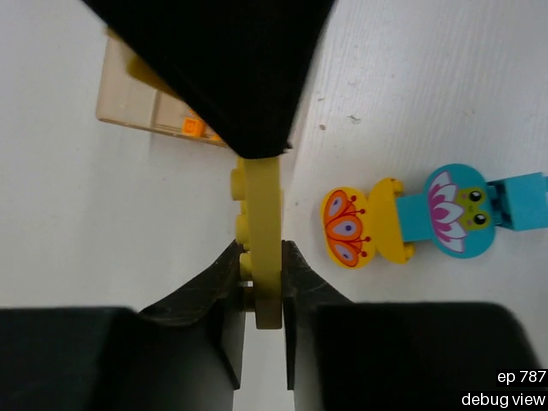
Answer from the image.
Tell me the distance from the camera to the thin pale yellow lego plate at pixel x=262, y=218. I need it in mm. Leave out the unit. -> 103
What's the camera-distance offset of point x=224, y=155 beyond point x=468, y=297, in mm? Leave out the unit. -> 70
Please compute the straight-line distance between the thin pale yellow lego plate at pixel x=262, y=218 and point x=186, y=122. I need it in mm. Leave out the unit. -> 255
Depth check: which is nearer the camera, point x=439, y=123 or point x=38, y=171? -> point x=439, y=123
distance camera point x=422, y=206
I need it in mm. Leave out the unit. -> 231
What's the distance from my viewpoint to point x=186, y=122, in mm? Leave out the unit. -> 327
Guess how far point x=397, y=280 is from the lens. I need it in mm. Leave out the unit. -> 274
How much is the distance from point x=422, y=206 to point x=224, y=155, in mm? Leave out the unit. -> 186
